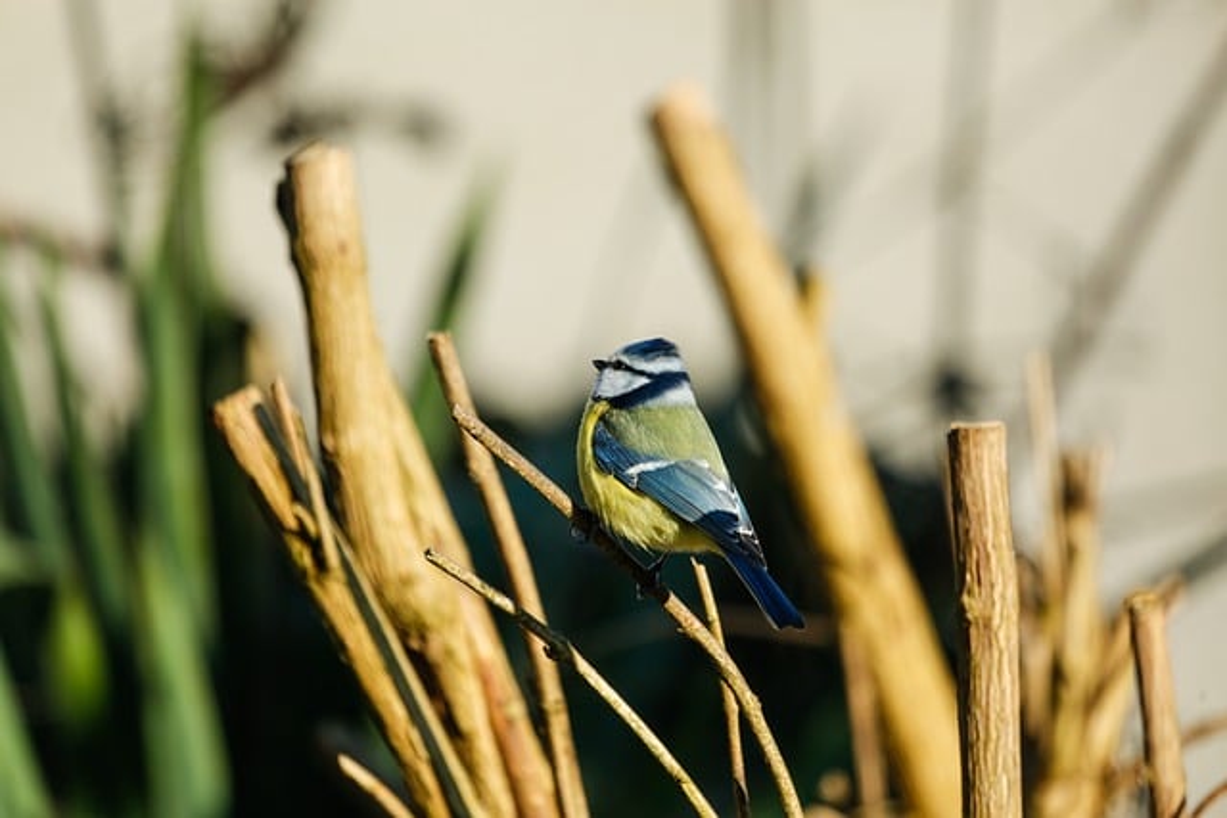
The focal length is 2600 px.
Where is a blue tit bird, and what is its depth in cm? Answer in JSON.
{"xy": [668, 472], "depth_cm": 83.4}
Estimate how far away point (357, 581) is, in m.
0.81
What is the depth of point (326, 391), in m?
0.81
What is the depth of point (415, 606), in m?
0.81
